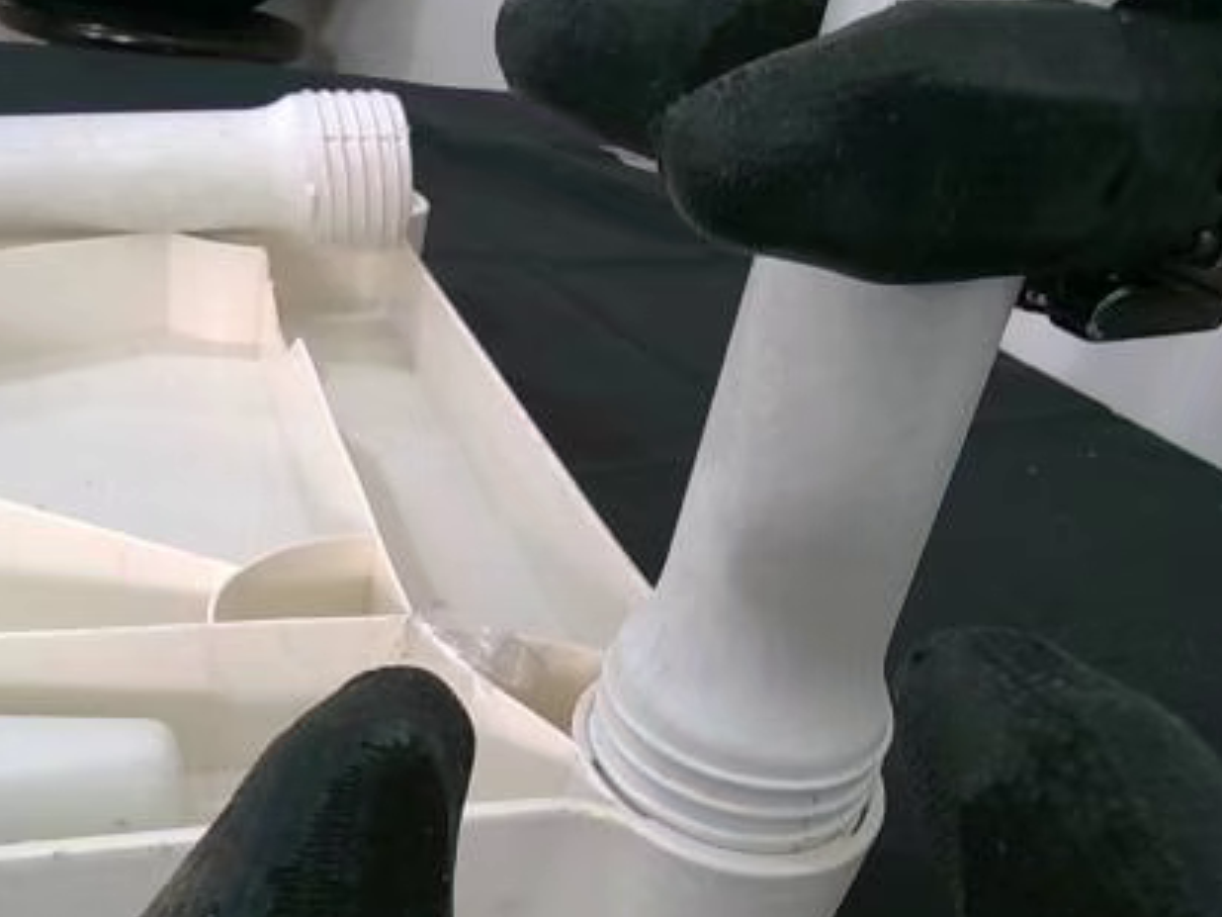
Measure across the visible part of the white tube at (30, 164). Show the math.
Physical span ≈ 3.6 cm
Edge pixels: (30, 118), (31, 237)
Span in pixels = √((31 − 30)² + (237 − 118)²) = 119 px
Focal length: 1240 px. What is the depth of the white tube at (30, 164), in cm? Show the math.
Distance from the camera = focal length × physical span ÷ span in pixels = 1240 × 3.6 ÷ 119 = 37.5 cm
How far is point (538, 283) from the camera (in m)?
0.570
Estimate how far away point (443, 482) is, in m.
0.367
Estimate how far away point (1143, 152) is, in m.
0.133
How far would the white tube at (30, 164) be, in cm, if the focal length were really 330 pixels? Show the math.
Distance from the camera = focal length × physical span ÷ span in pixels = 330 × 3.6 ÷ 119 = 10.0 cm
